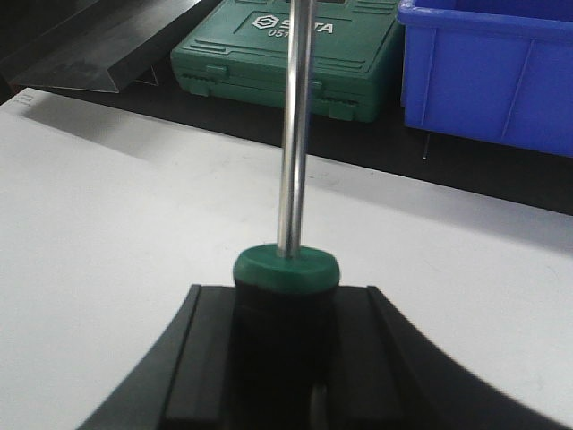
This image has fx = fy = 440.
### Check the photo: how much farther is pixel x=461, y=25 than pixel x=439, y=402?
It's 421 mm farther away.

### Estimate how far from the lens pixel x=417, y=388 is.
I'd say 71 mm.

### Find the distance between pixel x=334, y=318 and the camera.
I'd say 105 mm.

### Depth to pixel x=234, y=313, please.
Its depth is about 102 mm.

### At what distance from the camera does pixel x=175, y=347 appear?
Pixel x=175, y=347 sits about 86 mm away.

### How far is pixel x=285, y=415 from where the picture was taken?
I'd estimate 99 mm.

